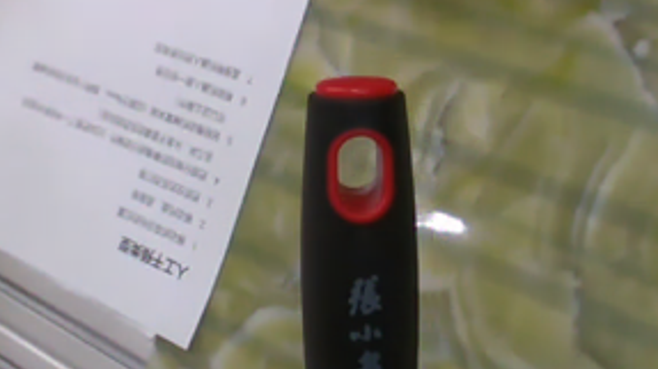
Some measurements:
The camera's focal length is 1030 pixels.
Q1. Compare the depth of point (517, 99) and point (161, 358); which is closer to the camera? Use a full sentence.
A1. Of point (517, 99) and point (161, 358), the shallower in depth is point (517, 99).

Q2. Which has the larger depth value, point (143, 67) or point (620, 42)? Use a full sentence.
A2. Of the two, point (143, 67) and point (620, 42), the farther is point (143, 67).

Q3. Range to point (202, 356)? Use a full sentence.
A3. The estimated depth of point (202, 356) from the camera is 20.2 inches.

